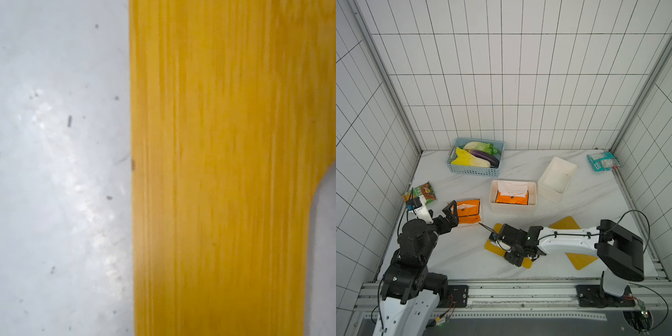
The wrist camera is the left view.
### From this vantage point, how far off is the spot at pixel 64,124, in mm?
About 98 mm.

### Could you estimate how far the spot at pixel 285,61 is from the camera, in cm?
About 9 cm.

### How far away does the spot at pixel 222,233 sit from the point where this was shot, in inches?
About 4 in.

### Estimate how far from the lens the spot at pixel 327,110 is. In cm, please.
About 9 cm.

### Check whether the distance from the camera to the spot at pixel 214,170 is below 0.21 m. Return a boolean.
True

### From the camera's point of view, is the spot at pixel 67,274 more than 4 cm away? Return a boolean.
True

